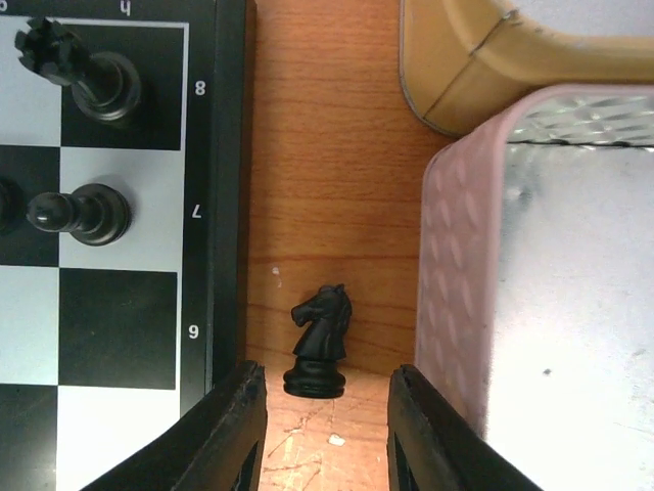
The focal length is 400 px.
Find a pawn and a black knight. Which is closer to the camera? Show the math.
Pawn: at (77, 215), depth ≈ 8.9 cm
Black knight: at (319, 343), depth ≈ 11.3 cm
Compare the depths: 8.9 < 11.3
Closer to the camera: pawn
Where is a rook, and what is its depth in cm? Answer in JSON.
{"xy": [93, 77], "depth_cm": 8.6}
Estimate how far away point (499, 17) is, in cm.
6.3
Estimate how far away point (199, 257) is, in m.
0.10
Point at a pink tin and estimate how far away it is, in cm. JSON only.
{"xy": [450, 308], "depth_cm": 8.9}
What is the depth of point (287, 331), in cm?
12.1
